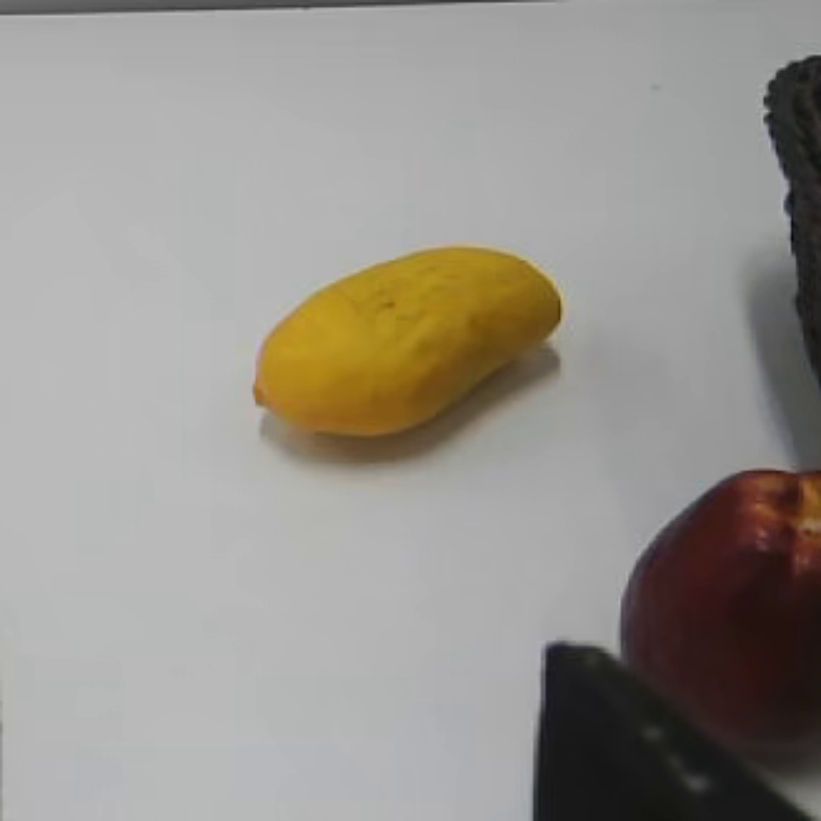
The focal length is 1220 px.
If a horizontal line sweeps down the photo from its top edge, which would it touch first, the mango or the dark red apple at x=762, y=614?
the mango
Would shifting the mango a little to the left in the picture bring it closer to the dark red apple there?
no
Counting the mango and the dark red apple, how many lie further right in the image than the dark red apple: one or none?
none
